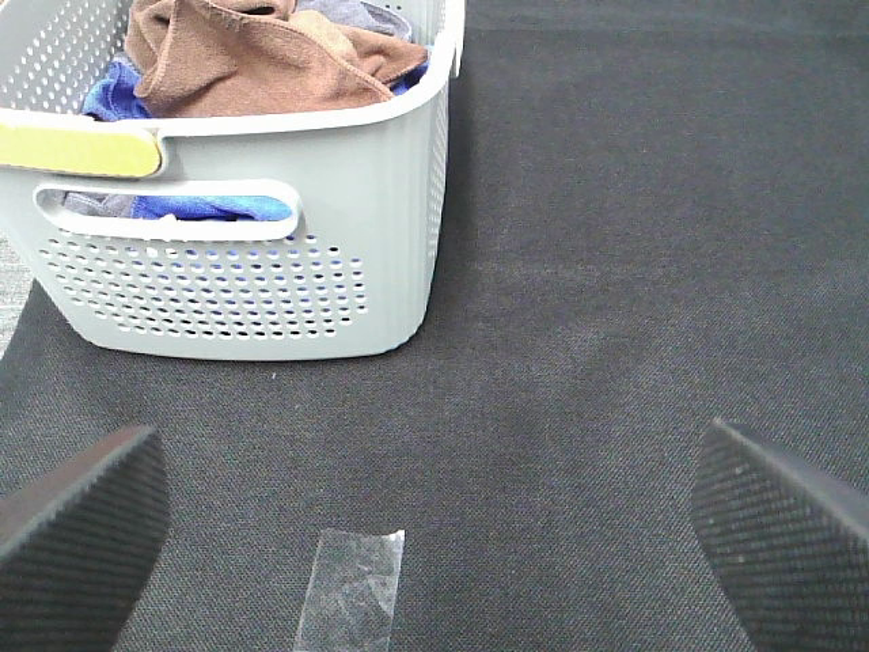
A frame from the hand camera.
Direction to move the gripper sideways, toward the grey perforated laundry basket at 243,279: left.
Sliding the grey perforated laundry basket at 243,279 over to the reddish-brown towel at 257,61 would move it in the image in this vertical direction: up.
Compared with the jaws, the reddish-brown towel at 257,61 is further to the left in the image.
